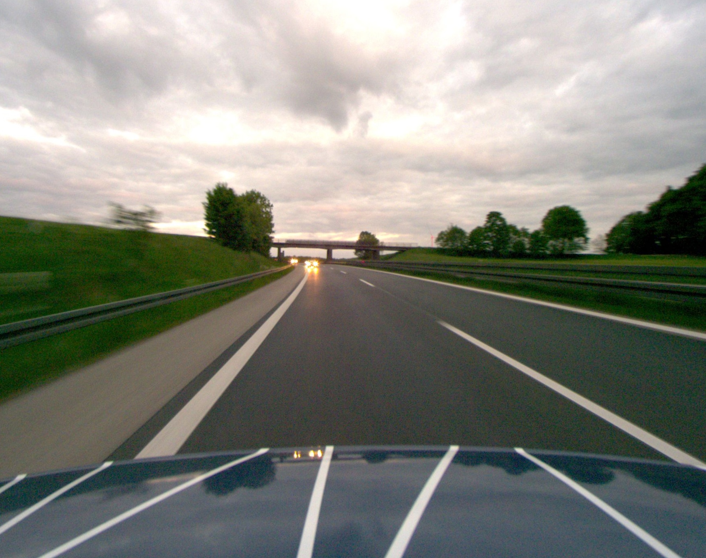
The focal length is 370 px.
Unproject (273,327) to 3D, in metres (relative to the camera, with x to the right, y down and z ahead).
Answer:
(-1.97, 1.18, 8.97)

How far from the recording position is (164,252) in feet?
69.8

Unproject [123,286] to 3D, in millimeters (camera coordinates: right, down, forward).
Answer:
(-8330, 286, 12819)

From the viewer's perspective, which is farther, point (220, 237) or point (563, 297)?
point (220, 237)

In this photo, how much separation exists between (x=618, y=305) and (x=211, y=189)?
4420cm

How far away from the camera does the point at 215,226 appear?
43.2 metres

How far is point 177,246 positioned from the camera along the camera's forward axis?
25102mm

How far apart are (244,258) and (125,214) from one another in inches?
854

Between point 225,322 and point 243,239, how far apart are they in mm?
35873

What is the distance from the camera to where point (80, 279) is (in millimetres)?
11499

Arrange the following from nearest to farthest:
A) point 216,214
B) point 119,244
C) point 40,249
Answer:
point 40,249 < point 119,244 < point 216,214

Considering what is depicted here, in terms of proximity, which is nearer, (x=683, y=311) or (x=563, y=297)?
(x=683, y=311)

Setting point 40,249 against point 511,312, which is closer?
point 511,312

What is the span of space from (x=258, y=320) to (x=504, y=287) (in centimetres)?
1142

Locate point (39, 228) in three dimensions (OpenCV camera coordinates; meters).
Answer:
(-12.62, -2.01, 13.96)

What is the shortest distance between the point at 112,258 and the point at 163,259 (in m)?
5.23

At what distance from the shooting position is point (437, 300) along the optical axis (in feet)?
46.1

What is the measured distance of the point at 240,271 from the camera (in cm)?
3054

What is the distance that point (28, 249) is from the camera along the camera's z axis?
11.3m

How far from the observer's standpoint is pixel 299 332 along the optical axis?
27.6 ft

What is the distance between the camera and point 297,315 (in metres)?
10.8

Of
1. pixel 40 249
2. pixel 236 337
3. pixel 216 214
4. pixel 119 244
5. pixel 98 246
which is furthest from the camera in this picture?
pixel 216 214

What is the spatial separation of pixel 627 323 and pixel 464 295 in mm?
6822
